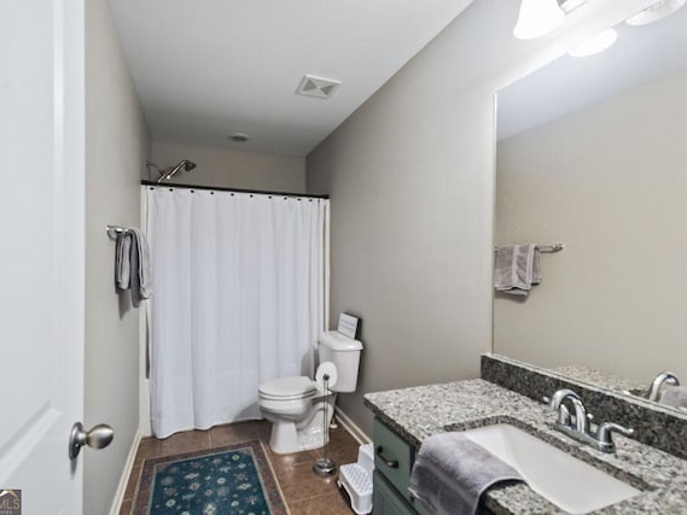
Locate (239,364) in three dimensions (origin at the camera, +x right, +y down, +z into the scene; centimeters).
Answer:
(-86, 88, 286)

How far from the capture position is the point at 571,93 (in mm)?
1213

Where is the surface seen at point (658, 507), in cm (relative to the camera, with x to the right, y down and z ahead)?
(61, 48, 70)

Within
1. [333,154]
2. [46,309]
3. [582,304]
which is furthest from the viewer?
[333,154]

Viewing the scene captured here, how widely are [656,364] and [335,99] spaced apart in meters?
2.25

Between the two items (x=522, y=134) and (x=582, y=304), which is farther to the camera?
(x=522, y=134)

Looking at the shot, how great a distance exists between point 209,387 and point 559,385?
2429mm

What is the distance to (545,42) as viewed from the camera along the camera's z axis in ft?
4.23

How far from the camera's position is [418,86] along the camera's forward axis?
1.96 metres

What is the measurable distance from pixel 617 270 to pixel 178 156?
3.47m

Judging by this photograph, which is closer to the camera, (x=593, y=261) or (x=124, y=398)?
(x=593, y=261)

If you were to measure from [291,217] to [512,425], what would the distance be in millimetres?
2344

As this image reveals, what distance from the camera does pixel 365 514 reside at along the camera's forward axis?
1790 millimetres

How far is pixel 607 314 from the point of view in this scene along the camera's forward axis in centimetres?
110

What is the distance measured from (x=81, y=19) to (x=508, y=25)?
1.45 meters

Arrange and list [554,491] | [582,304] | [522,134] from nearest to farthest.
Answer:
[554,491] < [582,304] < [522,134]

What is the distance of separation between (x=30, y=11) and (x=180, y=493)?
2.20 metres

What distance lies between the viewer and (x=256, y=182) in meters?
3.65

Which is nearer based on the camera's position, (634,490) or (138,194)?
(634,490)

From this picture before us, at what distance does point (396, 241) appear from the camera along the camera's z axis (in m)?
2.13

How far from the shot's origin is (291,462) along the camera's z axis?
7.35ft

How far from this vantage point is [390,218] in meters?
2.20

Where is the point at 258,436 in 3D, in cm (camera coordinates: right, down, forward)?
(-64, 133, 260)
